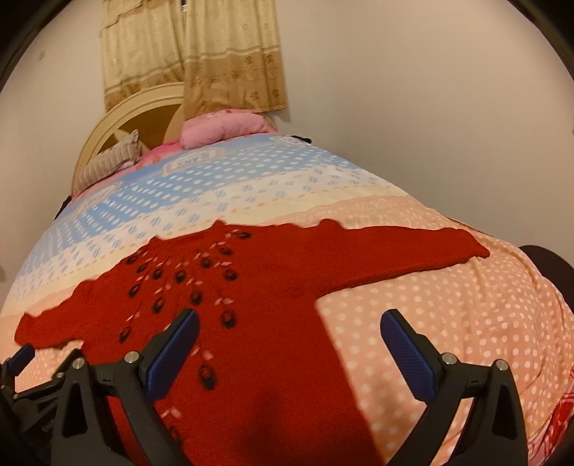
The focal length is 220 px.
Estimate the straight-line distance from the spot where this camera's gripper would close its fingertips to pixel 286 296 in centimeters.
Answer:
14.5

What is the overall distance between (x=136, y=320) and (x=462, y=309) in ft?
1.526

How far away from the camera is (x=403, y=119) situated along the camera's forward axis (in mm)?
1094

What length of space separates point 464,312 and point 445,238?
18.4 cm

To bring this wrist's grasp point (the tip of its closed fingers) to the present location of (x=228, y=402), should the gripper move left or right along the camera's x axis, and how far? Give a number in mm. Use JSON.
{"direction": "left", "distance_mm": 60}

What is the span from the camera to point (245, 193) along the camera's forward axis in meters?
0.543

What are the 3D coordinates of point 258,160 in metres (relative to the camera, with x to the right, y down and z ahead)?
(-0.109, -0.316, 0.765)

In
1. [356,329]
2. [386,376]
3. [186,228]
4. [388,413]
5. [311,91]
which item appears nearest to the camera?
[388,413]

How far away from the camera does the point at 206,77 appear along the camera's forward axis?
123.4 cm

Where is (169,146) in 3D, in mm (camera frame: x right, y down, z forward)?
(-876, -739, 1327)

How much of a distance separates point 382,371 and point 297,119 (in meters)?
2.046

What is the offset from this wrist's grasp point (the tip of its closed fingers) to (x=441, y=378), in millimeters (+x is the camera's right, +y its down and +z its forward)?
(54, 11, -76)

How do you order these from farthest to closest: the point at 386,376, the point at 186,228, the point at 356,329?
the point at 186,228 > the point at 356,329 > the point at 386,376

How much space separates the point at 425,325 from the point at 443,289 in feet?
0.250

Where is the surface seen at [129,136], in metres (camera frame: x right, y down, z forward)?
(-1.265, -0.872, 1.236)

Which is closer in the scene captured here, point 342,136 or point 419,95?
point 419,95

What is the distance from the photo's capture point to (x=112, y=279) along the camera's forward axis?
0.327 m

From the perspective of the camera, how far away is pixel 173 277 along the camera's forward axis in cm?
32.5

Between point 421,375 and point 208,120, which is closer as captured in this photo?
point 421,375

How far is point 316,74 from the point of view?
5.037ft

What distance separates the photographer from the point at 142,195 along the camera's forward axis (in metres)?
0.657

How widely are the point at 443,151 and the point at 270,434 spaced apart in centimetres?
136.8

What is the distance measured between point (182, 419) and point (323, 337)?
18.0 centimetres

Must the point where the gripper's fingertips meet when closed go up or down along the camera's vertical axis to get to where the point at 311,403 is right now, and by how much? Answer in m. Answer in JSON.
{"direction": "down", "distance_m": 0.113}

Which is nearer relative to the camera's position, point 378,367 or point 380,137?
point 378,367

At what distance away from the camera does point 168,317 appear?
26.0cm

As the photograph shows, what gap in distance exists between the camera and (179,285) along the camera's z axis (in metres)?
0.309
